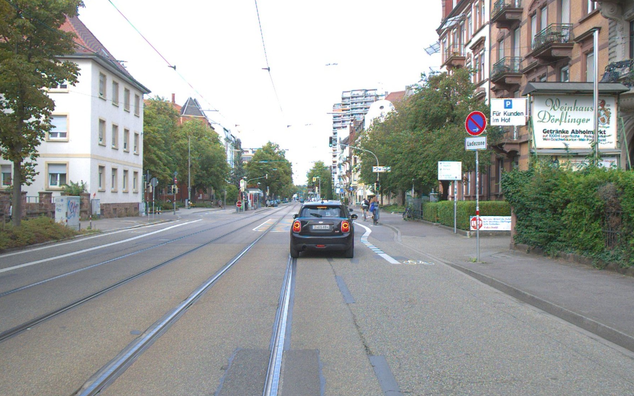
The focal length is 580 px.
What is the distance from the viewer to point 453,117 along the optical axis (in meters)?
35.7

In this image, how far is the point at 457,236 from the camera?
23.5m

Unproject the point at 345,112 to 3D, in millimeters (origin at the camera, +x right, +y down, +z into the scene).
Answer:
(2366, -6842, 48527)

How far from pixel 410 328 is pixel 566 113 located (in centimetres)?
1223

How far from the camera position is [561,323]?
304 inches

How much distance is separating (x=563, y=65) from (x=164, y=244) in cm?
2012

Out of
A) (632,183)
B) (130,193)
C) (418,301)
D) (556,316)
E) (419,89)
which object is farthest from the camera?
(130,193)

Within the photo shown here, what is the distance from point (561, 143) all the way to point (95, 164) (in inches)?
1192

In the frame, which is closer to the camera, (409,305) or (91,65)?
(409,305)

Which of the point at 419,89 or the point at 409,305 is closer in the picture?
the point at 409,305

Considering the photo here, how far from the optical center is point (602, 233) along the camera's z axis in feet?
40.8

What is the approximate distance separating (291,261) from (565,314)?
7.65 m

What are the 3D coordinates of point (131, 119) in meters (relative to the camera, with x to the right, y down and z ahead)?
(-14.79, -5.97, 45.93)

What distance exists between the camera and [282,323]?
23.7 ft

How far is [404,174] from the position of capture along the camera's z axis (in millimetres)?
35479

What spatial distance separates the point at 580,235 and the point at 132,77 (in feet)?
140

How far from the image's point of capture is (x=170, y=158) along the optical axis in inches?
3062

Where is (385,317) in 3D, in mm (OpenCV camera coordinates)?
(906, 1514, 7652)

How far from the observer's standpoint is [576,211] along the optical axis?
13201 millimetres

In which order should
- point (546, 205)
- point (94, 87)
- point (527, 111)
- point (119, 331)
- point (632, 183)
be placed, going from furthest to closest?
point (94, 87)
point (527, 111)
point (546, 205)
point (632, 183)
point (119, 331)

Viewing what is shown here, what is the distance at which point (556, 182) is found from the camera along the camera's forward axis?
14074 mm

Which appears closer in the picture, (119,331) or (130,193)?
(119,331)

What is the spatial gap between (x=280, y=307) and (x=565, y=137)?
11972 mm
